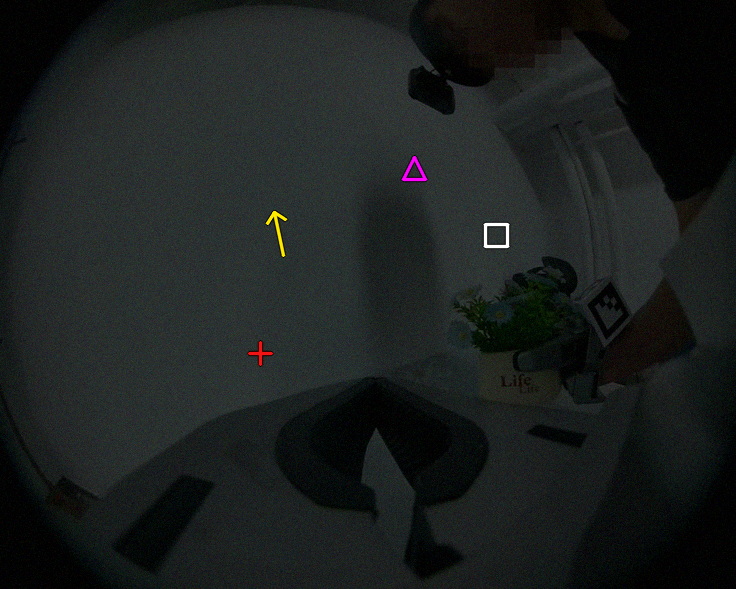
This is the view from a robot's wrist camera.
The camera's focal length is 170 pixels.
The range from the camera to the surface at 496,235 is 0.527 m.
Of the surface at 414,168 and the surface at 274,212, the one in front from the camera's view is the surface at 274,212.
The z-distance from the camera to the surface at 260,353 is 0.278 m.
